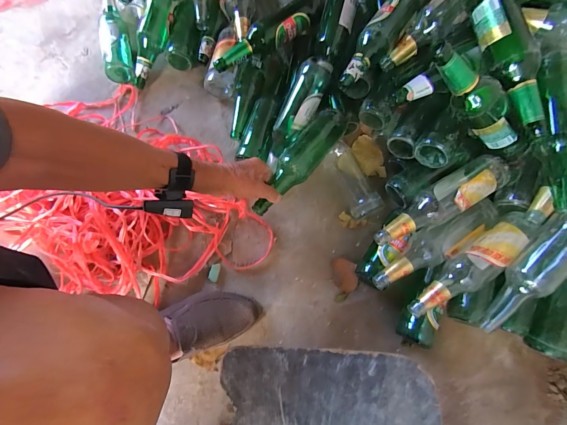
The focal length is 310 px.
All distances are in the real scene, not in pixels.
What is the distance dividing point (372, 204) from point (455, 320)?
279mm

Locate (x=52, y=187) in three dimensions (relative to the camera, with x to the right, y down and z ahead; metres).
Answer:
(-0.257, -0.028, 0.341)

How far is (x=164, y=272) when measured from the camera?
63.6 centimetres

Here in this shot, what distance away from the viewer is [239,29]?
71.7 centimetres

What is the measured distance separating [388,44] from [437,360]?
630 mm

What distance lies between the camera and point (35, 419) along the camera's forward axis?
0.127 metres

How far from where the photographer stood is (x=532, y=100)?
0.468 metres

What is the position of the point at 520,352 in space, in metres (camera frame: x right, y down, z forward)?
(0.462, 0.274, 0.596)

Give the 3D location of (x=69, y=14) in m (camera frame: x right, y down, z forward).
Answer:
(-0.589, -0.546, 0.840)

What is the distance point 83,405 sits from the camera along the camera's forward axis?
0.452 feet

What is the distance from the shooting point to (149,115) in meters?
0.747

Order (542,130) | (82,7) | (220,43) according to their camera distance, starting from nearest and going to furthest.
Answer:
(542,130)
(220,43)
(82,7)

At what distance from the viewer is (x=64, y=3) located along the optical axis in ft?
2.801

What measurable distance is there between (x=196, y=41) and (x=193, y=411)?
0.821m

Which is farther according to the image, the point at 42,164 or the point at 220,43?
the point at 220,43

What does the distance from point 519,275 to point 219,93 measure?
71.6 centimetres

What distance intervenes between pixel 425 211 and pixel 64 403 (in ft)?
1.771

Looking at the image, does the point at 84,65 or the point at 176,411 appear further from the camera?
the point at 84,65

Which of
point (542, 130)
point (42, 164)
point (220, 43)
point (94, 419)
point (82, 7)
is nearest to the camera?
point (94, 419)

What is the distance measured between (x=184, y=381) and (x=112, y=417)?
1.667 feet

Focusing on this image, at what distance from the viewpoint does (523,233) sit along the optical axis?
1.720 feet

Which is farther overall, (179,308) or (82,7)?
(82,7)

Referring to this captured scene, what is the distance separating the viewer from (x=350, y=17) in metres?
0.672
